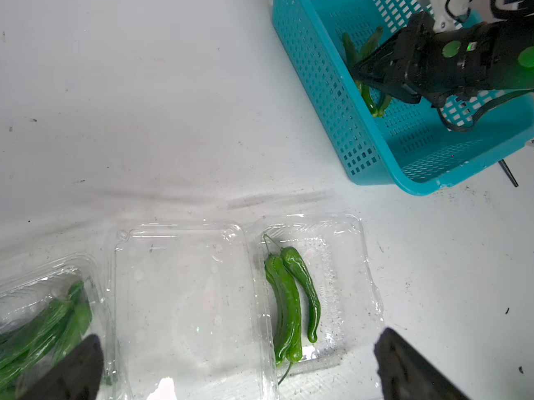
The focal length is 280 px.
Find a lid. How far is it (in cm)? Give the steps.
Pixel: (182, 282)
Edges: (116, 333), (258, 331)
Size in the image = sqrt((258 - 116)^2 + (333 - 331)^2) = 142 px
Real size ≈ 14.9 cm
Distance = focal length * real size / size in the image = 280 * 14.9 / 142 = 29.4 cm
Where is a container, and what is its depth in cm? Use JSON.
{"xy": [331, 382], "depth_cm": 31.2}
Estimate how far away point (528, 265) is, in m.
0.419
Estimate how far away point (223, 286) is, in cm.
31.4
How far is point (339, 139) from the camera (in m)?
0.364
